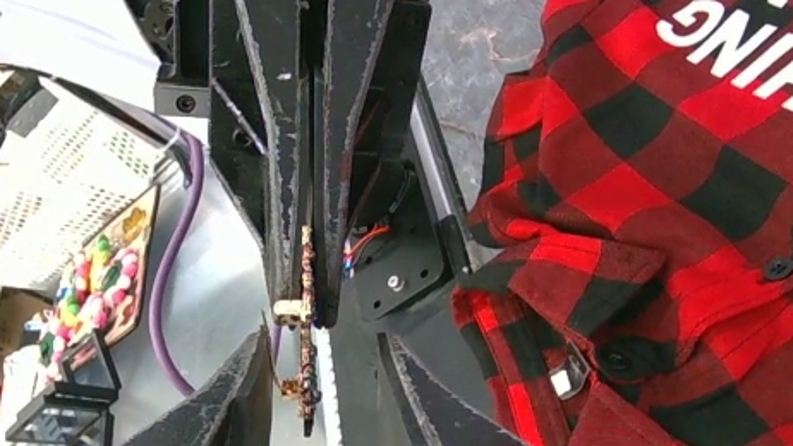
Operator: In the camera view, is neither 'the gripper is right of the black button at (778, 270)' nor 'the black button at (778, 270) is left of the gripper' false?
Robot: no
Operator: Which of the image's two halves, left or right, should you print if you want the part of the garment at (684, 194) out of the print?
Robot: left
